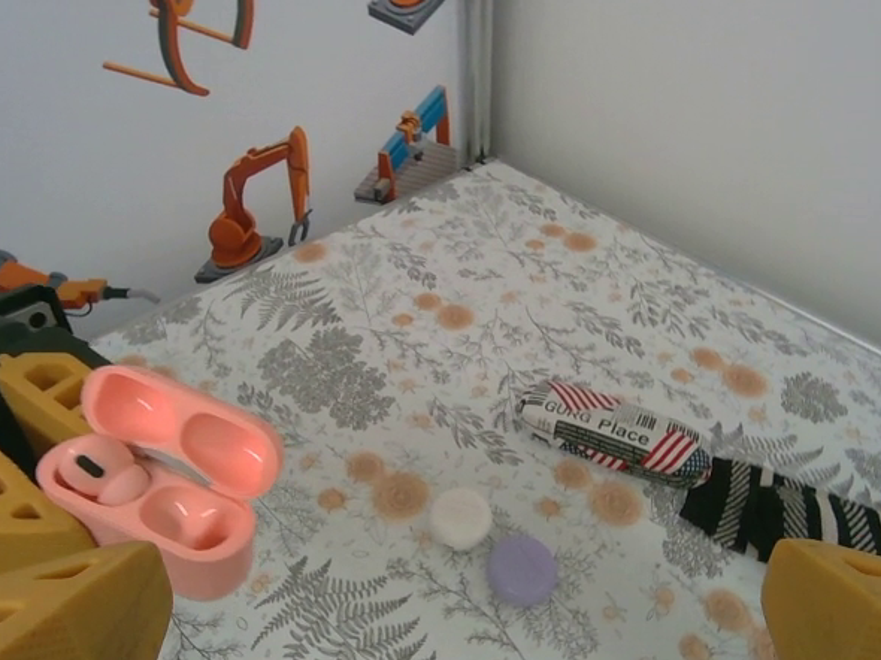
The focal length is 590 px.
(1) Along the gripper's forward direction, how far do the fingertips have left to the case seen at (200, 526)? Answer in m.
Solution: It's 0.051 metres.
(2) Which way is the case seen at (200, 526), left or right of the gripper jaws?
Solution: Left, as far as I can tell.
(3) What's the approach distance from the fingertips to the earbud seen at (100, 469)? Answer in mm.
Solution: Close to 55 millimetres.
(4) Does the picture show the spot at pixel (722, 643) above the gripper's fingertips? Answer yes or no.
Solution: No.
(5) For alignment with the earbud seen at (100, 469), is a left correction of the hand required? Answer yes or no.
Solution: Yes
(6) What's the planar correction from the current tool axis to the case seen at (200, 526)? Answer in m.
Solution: Move the gripper 0.070 metres left and 0.037 metres down.
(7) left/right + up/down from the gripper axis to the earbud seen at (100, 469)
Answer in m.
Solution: Move 0.095 metres left and 0.022 metres down.
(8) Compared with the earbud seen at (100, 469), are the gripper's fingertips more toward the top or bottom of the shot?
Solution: The gripper's fingertips are closer to the bottom edge than the earbud seen at (100, 469).
